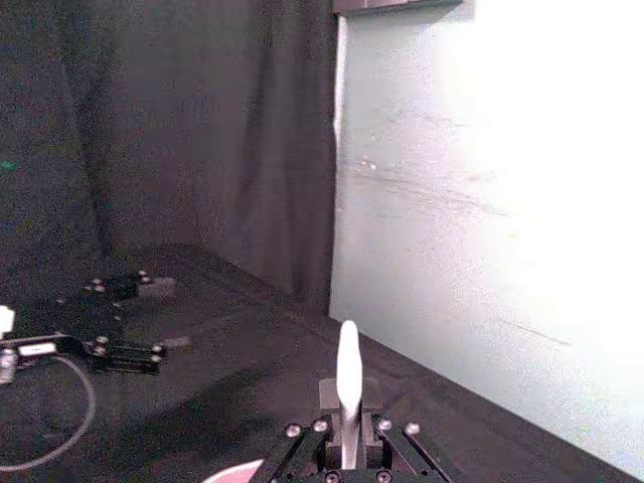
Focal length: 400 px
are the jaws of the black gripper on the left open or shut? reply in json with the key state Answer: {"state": "open"}
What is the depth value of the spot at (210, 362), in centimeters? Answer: About 47.3 cm
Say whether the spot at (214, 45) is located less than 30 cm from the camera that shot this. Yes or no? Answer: No
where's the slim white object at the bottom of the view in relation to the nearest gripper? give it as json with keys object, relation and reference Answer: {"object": "slim white object", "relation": "between", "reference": "gripper jaws"}
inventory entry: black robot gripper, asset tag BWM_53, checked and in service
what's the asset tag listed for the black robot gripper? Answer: BWM_53
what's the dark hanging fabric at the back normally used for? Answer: blocking light or hiding the background
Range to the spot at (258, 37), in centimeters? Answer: About 76.3 cm
